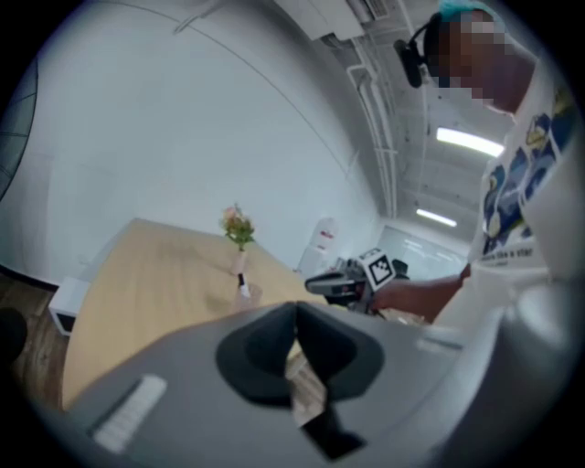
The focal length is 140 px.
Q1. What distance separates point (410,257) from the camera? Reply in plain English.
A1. Close to 420.8 centimetres.

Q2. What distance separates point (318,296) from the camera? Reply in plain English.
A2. Close to 72.2 centimetres.

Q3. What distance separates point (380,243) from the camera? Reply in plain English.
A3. Close to 496.1 centimetres.

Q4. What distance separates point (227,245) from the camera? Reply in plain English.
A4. Close to 90.9 centimetres.

